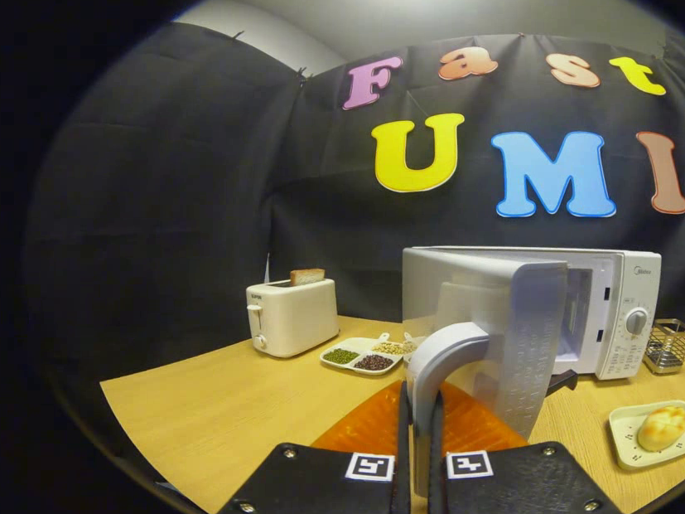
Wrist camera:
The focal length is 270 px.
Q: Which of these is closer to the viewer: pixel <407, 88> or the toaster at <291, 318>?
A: toaster at <291, 318>
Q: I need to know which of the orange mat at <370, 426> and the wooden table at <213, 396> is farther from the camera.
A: wooden table
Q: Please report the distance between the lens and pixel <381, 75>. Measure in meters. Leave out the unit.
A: 0.886
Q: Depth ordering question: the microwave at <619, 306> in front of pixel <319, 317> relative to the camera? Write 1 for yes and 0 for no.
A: 1
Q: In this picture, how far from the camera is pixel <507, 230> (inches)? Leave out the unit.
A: 23.9
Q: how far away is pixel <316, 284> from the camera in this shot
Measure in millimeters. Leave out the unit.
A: 623
